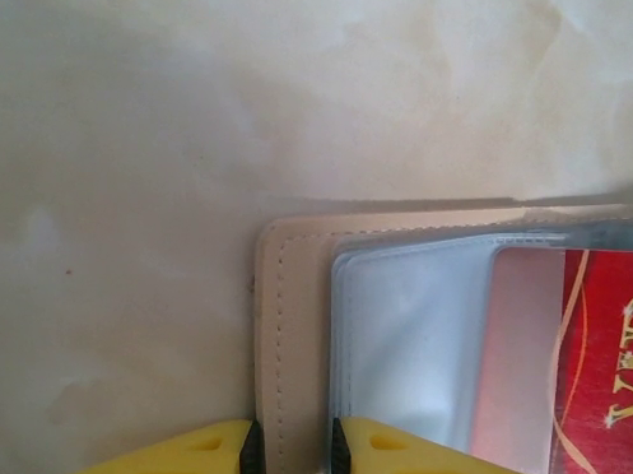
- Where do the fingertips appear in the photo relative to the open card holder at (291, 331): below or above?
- Below
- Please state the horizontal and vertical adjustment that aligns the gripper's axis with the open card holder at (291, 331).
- 0.001 m left, 0.021 m up
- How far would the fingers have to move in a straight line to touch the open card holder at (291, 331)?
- Approx. 0.022 m
